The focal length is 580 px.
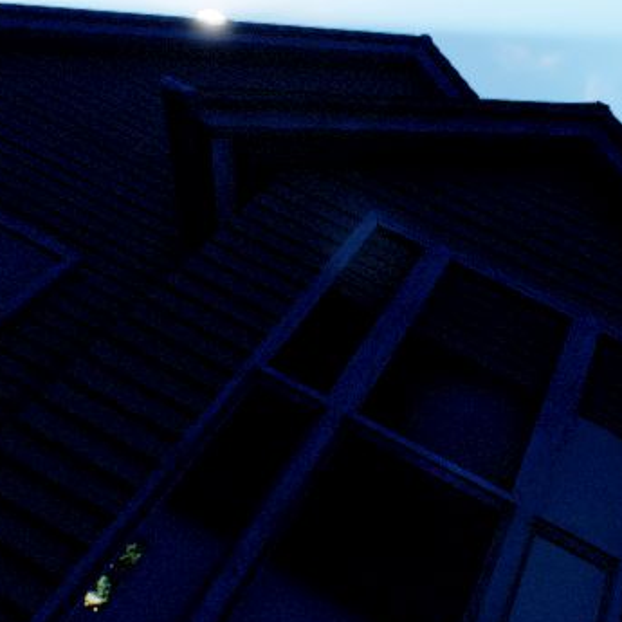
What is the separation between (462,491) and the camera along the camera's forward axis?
3.24 metres

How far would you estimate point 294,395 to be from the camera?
3.57 meters

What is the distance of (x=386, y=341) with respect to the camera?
3795 millimetres

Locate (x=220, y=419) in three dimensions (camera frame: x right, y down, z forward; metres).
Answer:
(-0.50, 0.63, 3.44)

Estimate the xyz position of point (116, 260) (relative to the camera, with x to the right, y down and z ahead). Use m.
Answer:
(-1.71, -0.45, 5.60)

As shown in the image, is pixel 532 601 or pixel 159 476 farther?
pixel 532 601

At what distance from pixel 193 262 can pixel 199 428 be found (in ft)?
4.14

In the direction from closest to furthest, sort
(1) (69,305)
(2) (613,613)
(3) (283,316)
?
(2) (613,613), (3) (283,316), (1) (69,305)

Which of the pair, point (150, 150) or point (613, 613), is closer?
point (613, 613)

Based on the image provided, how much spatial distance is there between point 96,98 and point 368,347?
504 centimetres

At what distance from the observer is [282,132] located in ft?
14.2

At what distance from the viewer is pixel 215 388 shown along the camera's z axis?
11.5ft

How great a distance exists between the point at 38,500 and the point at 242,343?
4.37 ft

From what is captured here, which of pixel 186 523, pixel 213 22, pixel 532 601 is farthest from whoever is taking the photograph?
pixel 186 523

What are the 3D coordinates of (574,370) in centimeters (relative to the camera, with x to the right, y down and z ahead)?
(182, 41, 374)

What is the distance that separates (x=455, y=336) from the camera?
5.32 metres

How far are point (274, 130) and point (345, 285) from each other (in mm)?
1782

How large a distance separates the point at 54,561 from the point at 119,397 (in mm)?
887

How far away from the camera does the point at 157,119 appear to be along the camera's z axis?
273 inches

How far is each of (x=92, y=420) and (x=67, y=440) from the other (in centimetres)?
15

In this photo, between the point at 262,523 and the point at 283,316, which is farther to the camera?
the point at 283,316

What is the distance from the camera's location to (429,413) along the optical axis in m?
11.9

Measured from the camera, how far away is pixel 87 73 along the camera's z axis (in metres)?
7.36
